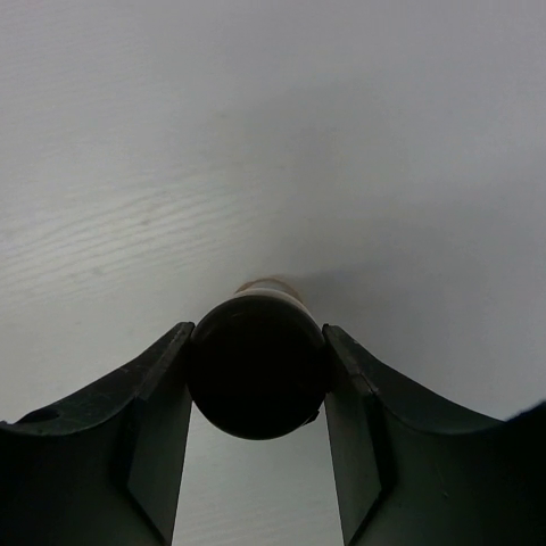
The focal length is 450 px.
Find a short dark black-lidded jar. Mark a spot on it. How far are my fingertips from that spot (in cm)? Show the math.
Where the fingertips would meet: at (257, 334), depth ≈ 14.9 cm
Short dark black-lidded jar: at (257, 372), depth ≈ 11.9 cm
Ahead = object depth - fingertip depth = 11.9 - 14.9 = -3.0 cm
Right of the fingertips ≈ 0.0 cm
Down from the fingertips ≈ 0.6 cm
Distance = sqrt(ahead^2 + right^2 + down^2) = sqrt((-3.0)^2 + 0.0^2 + 0.6^2) = 3.1 cm
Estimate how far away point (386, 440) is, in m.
0.071
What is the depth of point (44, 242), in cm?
22.3
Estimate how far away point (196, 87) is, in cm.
22.2
